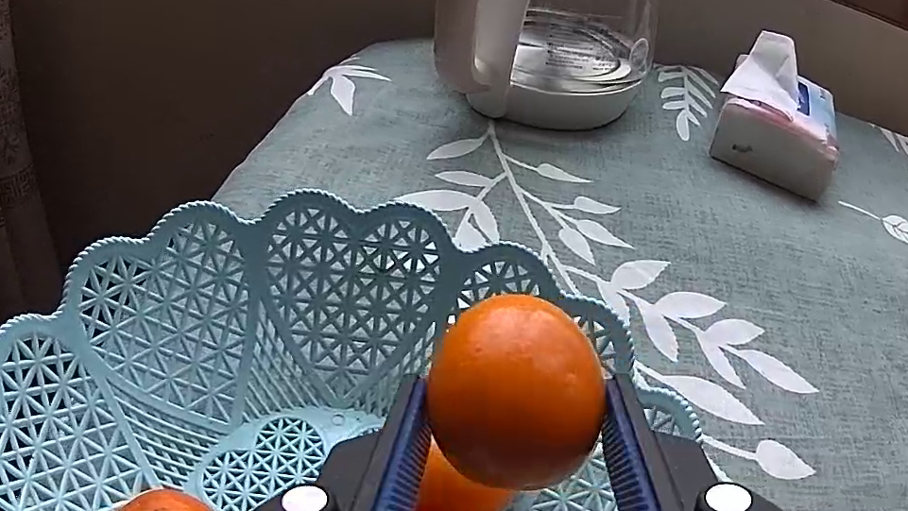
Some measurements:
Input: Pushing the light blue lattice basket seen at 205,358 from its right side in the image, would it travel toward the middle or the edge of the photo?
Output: the edge
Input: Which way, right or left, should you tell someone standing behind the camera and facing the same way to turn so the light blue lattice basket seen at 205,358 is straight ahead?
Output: left
